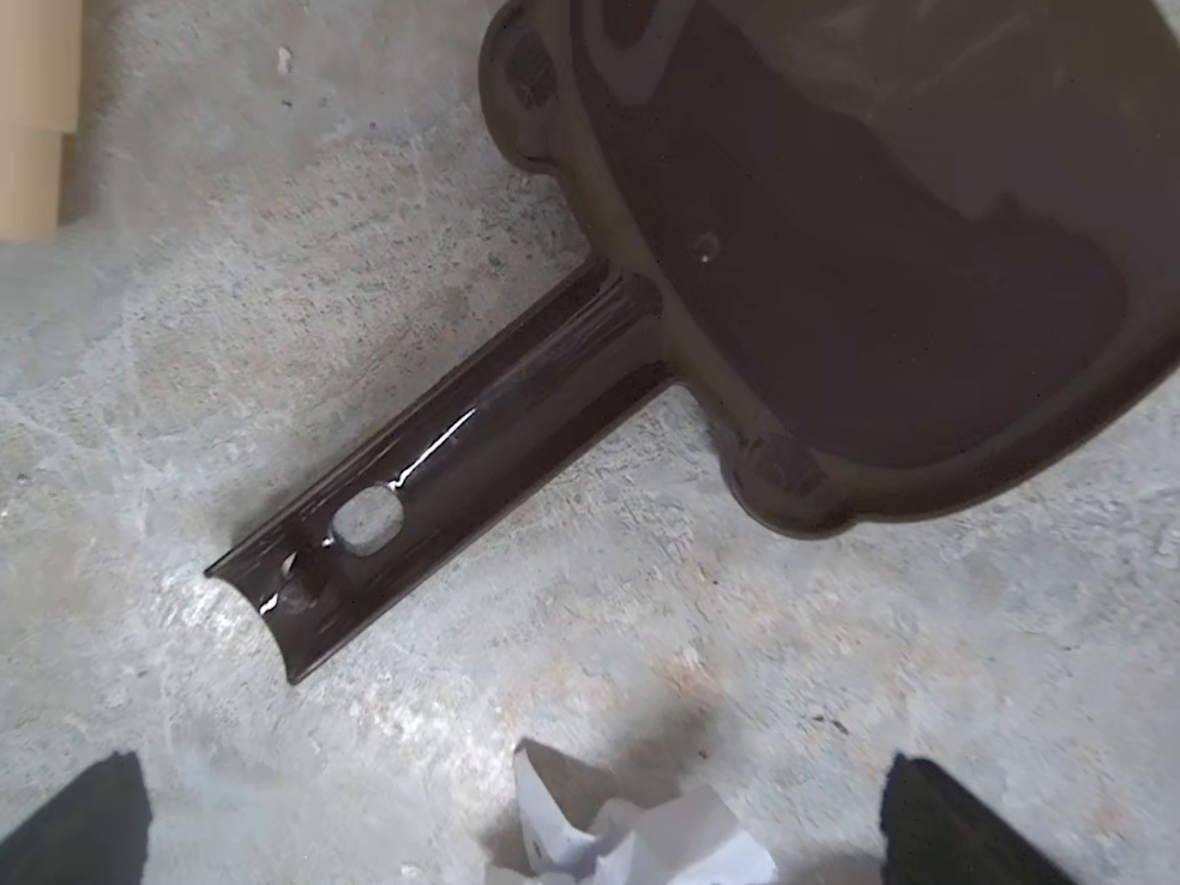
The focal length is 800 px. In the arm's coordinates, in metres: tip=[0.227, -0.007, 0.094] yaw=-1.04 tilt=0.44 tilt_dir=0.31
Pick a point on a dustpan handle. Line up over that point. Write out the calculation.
Dustpan handle: pixel (453, 455)
Spot straight below the gripper: (465, 563)
Gap right in the image ≈ -0.003 m
Gap up in the image ≈ 0.025 m
Image right, in the arm's axes = (cos(yaw), sin(yaw)) = (cos(-1.04), sin(-1.04)) = (0.506, -0.862)
Image up, in the arm's axes = (-sin(yaw), cos(yaw)) = (0.862, 0.506)
Move = gap right × image right + gap up × image up = -0.003 × (0.506, -0.862) + 0.025 × (0.862, 0.506) = (0.020, 0.015) m
Target = tip + move = (0.227, -0.007) + (0.020, 0.015) = (0.247, 0.008) m
Distance to move = √(0.020² + 0.015²) = 0.025 m
Lined up before the move (within 0.02 m)? 0.025 ≥ 0.02, so no
